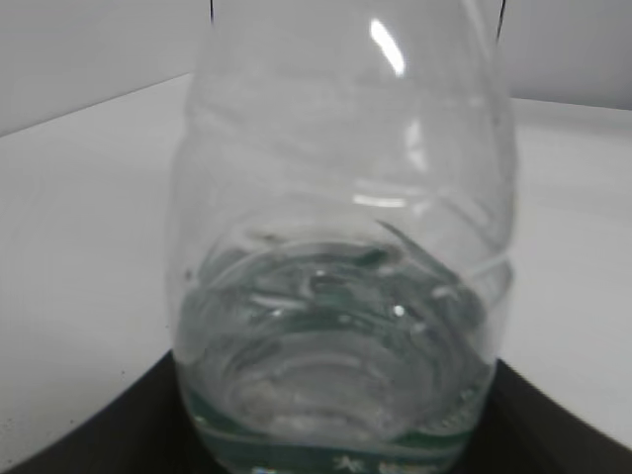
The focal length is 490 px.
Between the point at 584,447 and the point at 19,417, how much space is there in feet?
0.56

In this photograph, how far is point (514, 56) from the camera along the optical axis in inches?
23.49

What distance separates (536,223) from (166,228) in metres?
0.23

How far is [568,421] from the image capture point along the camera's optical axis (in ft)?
0.26

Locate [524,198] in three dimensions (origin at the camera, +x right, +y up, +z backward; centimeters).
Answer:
(14.3, 2.7, -33.4)

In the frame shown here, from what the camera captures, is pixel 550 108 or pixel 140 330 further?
pixel 550 108

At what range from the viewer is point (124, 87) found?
0.54m

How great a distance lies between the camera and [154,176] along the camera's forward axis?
13.74 inches

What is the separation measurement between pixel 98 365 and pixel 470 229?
0.21 m

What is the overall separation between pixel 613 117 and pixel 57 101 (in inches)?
22.24

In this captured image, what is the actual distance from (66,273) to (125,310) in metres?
0.05

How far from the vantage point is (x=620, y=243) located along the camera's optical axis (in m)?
0.29

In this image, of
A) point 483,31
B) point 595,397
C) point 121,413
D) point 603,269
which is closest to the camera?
point 121,413

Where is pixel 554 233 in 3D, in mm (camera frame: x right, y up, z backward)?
(143, 2, -293)

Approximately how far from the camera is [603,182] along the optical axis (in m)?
0.36

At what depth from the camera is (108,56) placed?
20.18 inches

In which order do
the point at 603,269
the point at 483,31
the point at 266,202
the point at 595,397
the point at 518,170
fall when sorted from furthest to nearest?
the point at 483,31 > the point at 518,170 > the point at 266,202 > the point at 603,269 > the point at 595,397

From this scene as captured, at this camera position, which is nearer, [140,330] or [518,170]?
[140,330]

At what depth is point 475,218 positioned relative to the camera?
0.997 feet

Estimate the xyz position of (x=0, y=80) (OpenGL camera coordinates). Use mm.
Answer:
(-262, 130, -404)

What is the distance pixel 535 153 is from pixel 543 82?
0.779 ft

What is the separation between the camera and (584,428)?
7.6 centimetres

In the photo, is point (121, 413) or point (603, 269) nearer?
point (121, 413)
